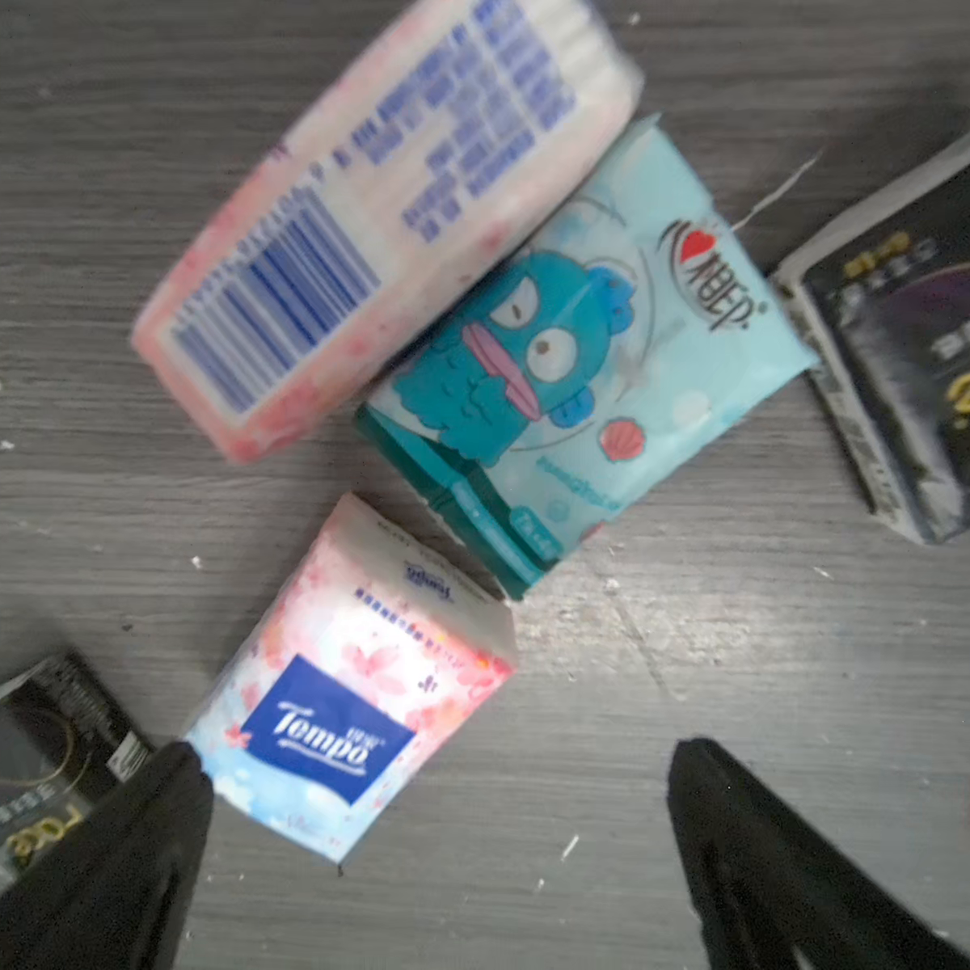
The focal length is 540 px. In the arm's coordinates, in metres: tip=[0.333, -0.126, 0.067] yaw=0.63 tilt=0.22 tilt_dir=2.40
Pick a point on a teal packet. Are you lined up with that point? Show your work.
Teal packet: at (563, 360)
Going straight down, the gripper lands at: (432, 679)
Error right in the picture ~ 0.024 m
Error up in the picture ~ 0.065 m
Picture right, in the arm's axes = (cos(yaw), sin(yaw)) = (cos(0.63), sin(0.63)) = (0.808, 0.589)
Picture up, in the arm's axes = (-sin(yaw), cos(yaw)) = (-0.589, 0.808)
Move = error right * picture right + error up * picture up = 0.024 * (0.808, 0.589) + 0.065 * (-0.589, 0.808) = (-0.019, 0.067) m
Goal = tip + move = (0.333, -0.126) + (-0.019, 0.067) = (0.314, -0.059) m
Length of the move = sqrt((-0.019)**2 + 0.067**2) = 0.070 m
Lined up (within 0.02 m)? 0.070 >= 0.02, so no
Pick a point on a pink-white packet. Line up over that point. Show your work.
Pink-white packet: at (354, 713)
Going straight down, the gripper lands at: (432, 679)
Error right in the picture ~ -0.018 m
Error up in the picture ~ -0.009 m
Picture right, in the arm's axes = (cos(yaw), sin(yaw)) = (cos(0.63), sin(0.63)) = (0.808, 0.589)
Picture up, in the arm's axes = (-sin(yaw), cos(yaw)) = (-0.589, 0.808)
Move = error right * picture right + error up * picture up = -0.018 * (0.808, 0.589) + (-0.009) * (-0.589, 0.808) = (-0.009, -0.018) m
Goal = tip + move = (0.333, -0.126) + (-0.009, -0.018) = (0.324, -0.144) m
Length of the move = sqrt((-0.009)**2 + (-0.018)**2) = 0.02012 m
Lined up to begin with (within 0.02 m)? 0.02012 >= 0.02, so no
